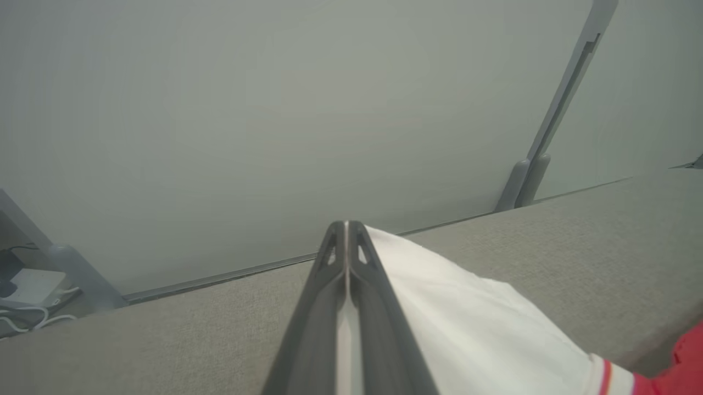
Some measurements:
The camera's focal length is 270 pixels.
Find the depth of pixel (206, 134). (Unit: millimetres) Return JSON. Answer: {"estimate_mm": 360}
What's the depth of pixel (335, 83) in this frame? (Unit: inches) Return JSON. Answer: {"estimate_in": 14.7}
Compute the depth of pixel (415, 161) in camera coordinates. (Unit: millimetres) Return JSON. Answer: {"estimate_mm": 505}
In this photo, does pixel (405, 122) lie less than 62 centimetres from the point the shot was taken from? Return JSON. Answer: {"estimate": true}
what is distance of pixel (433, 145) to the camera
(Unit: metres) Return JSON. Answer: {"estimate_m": 0.497}
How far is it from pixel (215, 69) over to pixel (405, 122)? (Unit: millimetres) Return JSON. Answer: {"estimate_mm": 286}
